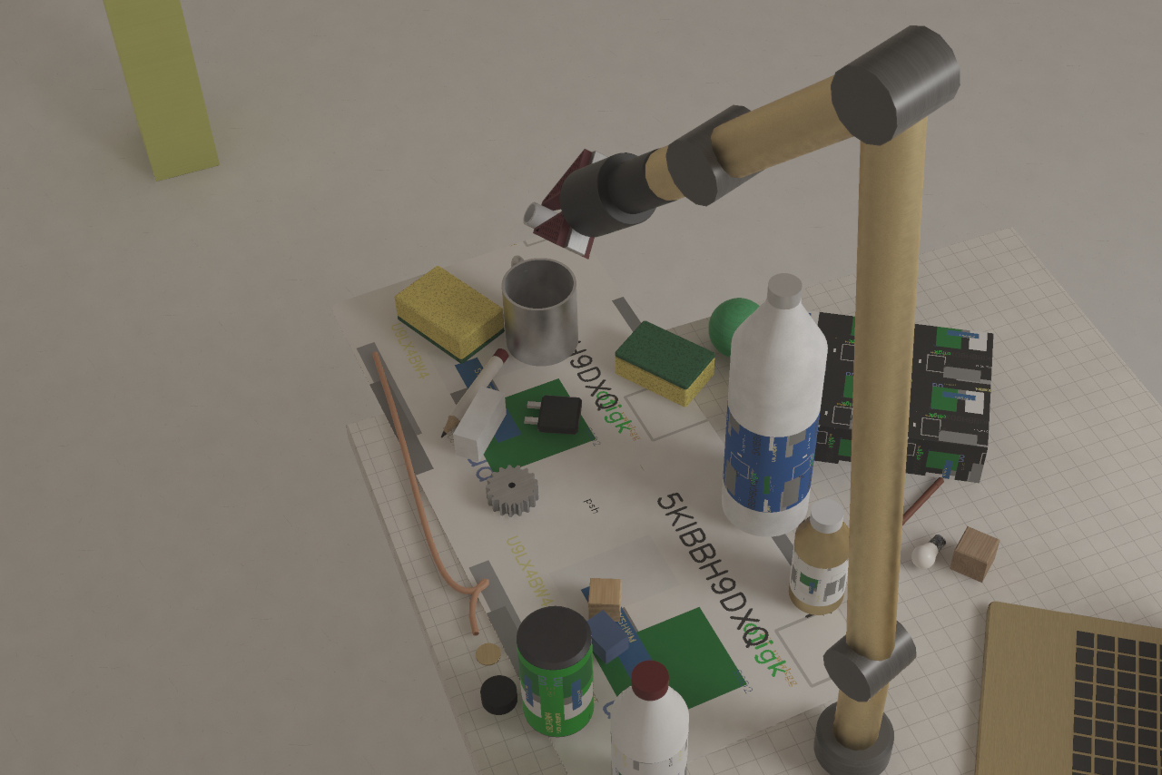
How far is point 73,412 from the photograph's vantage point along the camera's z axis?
288.7 centimetres

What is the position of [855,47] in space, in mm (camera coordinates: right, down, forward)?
(580, -719, 3523)

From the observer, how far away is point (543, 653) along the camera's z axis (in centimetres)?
144.2

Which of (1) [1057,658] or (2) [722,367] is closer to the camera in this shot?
(1) [1057,658]

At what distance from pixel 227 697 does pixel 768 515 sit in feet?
3.816

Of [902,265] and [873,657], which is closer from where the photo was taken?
[902,265]

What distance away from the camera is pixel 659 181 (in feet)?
4.067

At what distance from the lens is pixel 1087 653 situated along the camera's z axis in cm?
155.8

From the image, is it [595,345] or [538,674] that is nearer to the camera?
[538,674]

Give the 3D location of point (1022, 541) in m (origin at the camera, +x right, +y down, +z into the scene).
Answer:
(0.441, 0.154, 1.663)

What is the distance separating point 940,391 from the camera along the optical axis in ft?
5.648

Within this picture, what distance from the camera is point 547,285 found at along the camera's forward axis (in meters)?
1.849

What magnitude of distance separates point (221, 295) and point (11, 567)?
0.659 metres

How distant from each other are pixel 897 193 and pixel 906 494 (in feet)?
2.362

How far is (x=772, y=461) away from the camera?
5.191ft

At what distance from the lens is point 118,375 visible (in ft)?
9.656

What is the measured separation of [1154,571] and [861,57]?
0.845 m
